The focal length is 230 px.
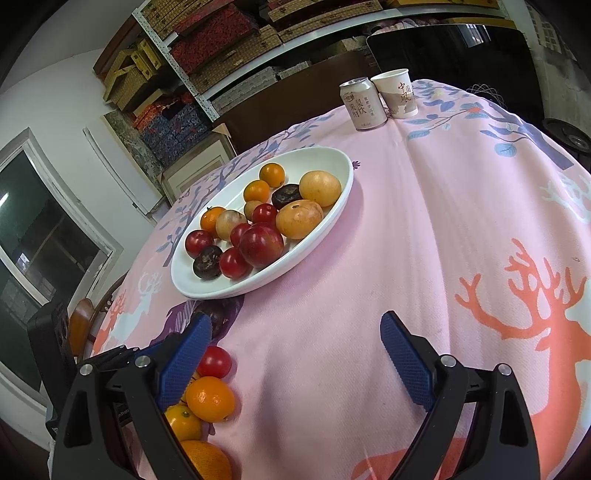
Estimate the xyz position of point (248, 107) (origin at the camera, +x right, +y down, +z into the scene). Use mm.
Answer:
(-259, -767, 1008)

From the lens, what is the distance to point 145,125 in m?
1.165

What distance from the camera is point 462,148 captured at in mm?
184

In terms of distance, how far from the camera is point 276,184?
1.037 ft

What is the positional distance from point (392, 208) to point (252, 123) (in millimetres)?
1129

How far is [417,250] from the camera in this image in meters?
0.154

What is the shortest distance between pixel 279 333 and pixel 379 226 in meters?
0.124

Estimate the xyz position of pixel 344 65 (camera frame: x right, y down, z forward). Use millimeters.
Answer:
(225, -879, 788)

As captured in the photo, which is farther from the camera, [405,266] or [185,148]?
[185,148]

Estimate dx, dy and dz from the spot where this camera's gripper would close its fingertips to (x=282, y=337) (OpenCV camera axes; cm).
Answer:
(-1.3, 2.9, 3.8)

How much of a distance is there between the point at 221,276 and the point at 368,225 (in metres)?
0.163

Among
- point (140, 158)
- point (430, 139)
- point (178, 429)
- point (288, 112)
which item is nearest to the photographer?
point (178, 429)

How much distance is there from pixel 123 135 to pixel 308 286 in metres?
1.754

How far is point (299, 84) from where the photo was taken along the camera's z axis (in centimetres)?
89.3

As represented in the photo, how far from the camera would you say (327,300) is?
0.170 metres

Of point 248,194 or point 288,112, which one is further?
point 288,112

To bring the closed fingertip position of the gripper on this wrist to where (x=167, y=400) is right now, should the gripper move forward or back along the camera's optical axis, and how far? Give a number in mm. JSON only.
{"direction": "back", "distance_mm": 70}

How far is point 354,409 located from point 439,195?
0.600 feet

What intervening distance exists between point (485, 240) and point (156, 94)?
5.915 feet

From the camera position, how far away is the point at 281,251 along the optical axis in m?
0.203

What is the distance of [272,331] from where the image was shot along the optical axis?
175mm

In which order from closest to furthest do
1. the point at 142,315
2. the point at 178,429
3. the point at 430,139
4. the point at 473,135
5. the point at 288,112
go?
the point at 178,429 → the point at 473,135 → the point at 430,139 → the point at 142,315 → the point at 288,112

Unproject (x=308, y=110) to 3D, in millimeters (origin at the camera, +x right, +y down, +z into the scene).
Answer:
(58, -710, 981)

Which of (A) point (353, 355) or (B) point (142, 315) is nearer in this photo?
(A) point (353, 355)

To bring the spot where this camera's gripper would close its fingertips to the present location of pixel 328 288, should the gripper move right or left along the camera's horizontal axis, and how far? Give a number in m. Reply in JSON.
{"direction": "right", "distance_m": 0.024}

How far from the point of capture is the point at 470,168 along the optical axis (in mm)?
163

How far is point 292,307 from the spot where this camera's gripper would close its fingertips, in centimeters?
5.3
